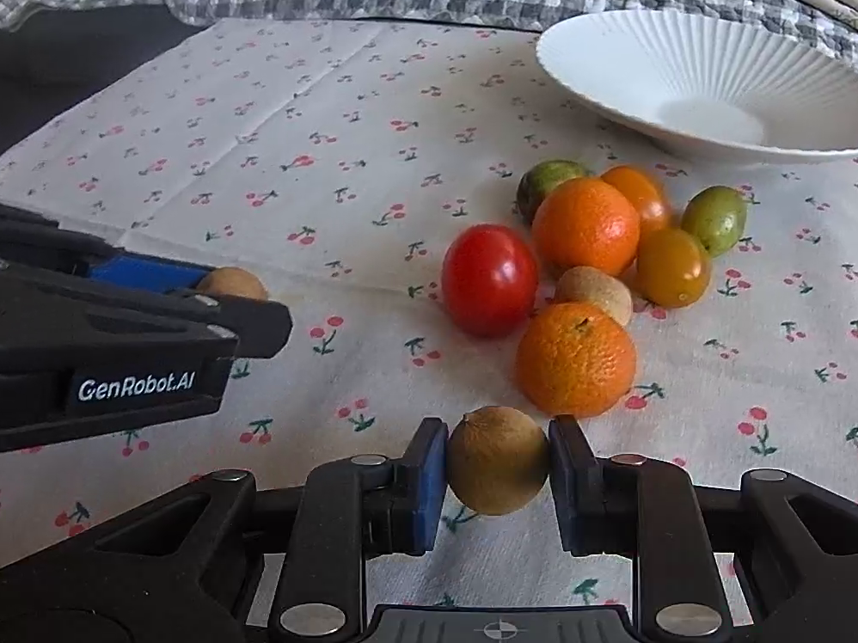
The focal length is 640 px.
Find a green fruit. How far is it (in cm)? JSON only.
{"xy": [713, 217], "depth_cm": 25.8}
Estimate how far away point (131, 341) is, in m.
0.100
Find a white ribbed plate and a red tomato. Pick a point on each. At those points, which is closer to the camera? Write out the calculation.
White ribbed plate: at (704, 85), depth ~ 39.4 cm
Red tomato: at (489, 283), depth ~ 21.5 cm
Depths: 21.5 < 39.4
Closer to the camera: red tomato
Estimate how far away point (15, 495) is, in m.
0.160
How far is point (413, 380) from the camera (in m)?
0.210
